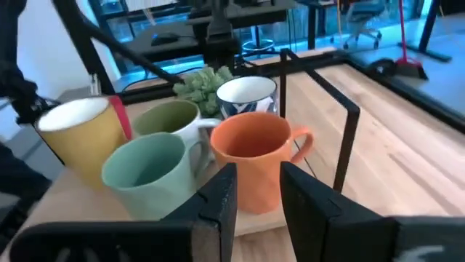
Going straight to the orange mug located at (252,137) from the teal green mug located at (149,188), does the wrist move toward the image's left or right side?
right
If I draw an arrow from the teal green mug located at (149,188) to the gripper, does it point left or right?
right
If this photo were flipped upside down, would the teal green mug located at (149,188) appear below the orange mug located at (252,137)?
no
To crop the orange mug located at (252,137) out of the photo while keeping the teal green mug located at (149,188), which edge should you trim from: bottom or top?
top
